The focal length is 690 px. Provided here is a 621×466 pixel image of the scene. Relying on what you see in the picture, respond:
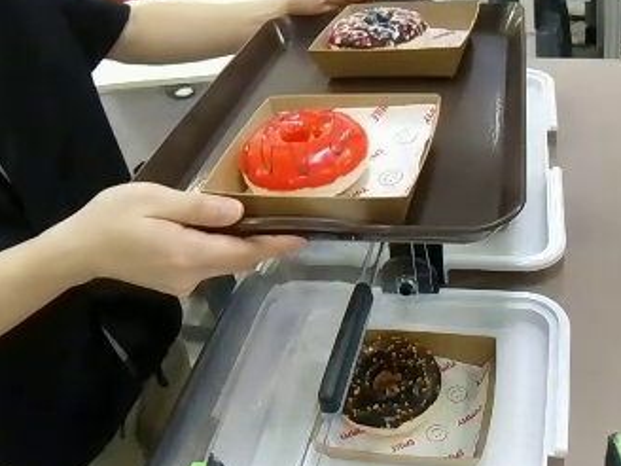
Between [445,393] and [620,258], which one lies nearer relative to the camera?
[445,393]

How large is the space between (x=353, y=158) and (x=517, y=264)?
0.28 meters

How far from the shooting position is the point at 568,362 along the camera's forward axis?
58.5 centimetres

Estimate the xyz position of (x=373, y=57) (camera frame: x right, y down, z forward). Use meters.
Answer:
(0.055, -0.156, 0.596)

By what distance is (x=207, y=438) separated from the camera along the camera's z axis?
567 mm

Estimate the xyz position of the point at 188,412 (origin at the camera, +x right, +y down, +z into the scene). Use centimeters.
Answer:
(-10.9, 15.7, 58.6)

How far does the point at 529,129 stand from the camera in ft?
2.89

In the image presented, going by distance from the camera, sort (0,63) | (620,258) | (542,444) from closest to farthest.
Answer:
(542,444)
(0,63)
(620,258)

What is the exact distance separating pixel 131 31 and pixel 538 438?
58.8cm

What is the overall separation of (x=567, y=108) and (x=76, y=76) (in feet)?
2.19

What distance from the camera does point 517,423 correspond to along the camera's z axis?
537mm

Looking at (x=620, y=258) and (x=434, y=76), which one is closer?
(x=434, y=76)

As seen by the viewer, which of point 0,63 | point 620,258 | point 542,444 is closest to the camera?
point 542,444

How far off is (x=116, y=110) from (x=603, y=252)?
1075mm

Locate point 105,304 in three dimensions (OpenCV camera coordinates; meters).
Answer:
(-0.209, 0.071, 0.675)

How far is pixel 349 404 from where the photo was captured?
561 mm

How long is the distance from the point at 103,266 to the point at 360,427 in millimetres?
252

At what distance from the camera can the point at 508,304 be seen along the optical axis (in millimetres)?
625

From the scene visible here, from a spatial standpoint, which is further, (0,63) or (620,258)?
(620,258)

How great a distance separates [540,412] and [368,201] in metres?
0.25

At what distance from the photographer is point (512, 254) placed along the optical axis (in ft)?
2.26

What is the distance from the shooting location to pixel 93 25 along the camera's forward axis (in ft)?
2.26

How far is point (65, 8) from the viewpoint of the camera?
25.73 inches
